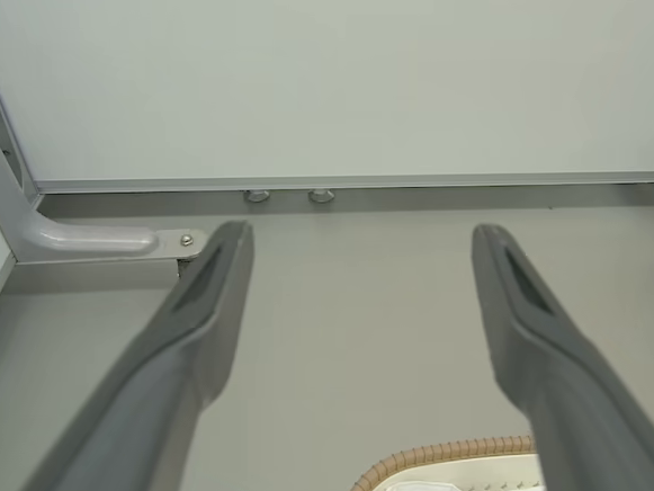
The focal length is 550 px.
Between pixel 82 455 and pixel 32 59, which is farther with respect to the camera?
pixel 32 59

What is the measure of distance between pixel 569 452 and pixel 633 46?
0.714 metres

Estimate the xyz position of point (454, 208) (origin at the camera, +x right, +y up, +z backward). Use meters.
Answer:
(0.194, 0.057, -0.825)

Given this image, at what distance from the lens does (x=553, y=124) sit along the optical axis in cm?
70.1

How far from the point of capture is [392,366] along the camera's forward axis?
24.48 inches

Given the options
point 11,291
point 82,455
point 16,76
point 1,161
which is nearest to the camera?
point 82,455

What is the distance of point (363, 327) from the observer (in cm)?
66.1

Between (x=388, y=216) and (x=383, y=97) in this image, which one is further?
(x=388, y=216)

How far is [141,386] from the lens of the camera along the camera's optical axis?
0.077m

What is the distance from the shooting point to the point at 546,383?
0.074 m

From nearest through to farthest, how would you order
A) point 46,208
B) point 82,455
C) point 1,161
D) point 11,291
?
1. point 82,455
2. point 1,161
3. point 11,291
4. point 46,208

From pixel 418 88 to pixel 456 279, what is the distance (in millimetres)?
251

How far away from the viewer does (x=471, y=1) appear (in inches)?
23.04

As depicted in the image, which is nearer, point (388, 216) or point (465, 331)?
point (465, 331)

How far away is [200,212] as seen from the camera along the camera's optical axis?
806mm

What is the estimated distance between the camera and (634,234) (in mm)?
786

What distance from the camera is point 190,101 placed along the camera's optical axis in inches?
25.59

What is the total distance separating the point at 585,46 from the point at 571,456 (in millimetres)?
683

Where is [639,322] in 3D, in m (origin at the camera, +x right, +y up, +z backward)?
(0.388, -0.095, -0.669)

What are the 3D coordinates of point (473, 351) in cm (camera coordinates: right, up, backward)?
(16.9, -12.1, -63.4)

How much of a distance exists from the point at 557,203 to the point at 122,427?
863mm

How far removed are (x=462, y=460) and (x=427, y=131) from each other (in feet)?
1.398

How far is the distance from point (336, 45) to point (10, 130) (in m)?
0.402
